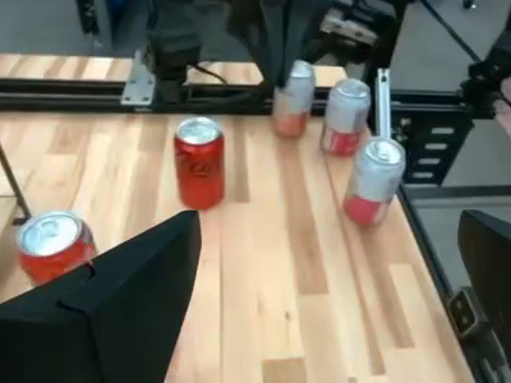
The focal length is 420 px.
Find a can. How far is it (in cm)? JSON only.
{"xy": [199, 133], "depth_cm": 52.7}
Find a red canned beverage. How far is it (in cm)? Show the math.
Pixel: (349, 96)
Endpoints: (338, 155), (353, 79)
Span in pixels = √((353 − 338)² + (155 − 79)²) = 77 px
Actual span ≈ 13.4 cm
Distance = focal length × actual span ÷ span in pixels = 420 × 13.4 ÷ 77 = 73.1 cm
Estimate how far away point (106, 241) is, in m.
0.53
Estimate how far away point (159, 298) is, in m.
0.08
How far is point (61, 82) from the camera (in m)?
0.74
